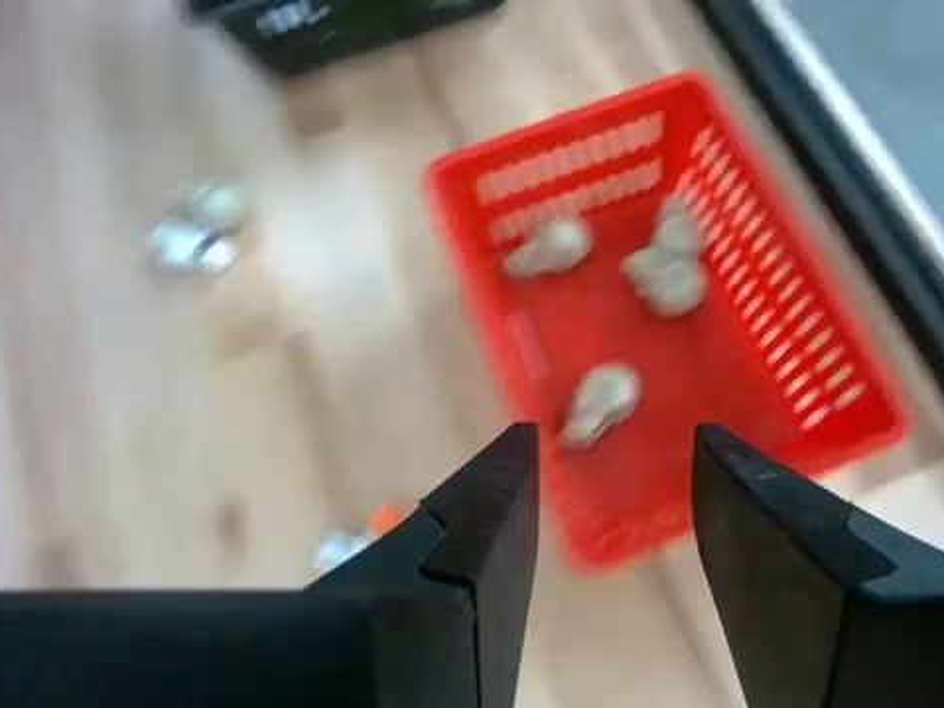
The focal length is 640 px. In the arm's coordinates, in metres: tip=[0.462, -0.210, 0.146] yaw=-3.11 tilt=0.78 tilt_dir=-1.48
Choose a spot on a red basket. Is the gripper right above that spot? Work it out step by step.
Red basket: at (789, 338)
Where the gripper would land: (620, 535)
Offset right in the image ≈ 0.065 m
Offset up in the image ≈ 0.074 m
Image right, in the arm's axes = (cos(yaw), sin(yaw)) = (cos(-3.11), sin(-3.11)) = (-1.000, -0.032)
Image up, in the arm's axes = (-sin(yaw), cos(yaw)) = (0.032, -1.000)
Move = offset right × image right + offset up × image up = 0.065 × (-1.000, -0.032) + 0.074 × (0.032, -1.000) = (-0.063, -0.076) m
New position = tip + move = (0.462, -0.210) + (-0.063, -0.076) = (0.399, -0.286) m
Distance to move = √((-0.063)² + (-0.076)²) = 0.099 m
Lined up (within 0.02 m)? 0.099 ≥ 0.02, so no
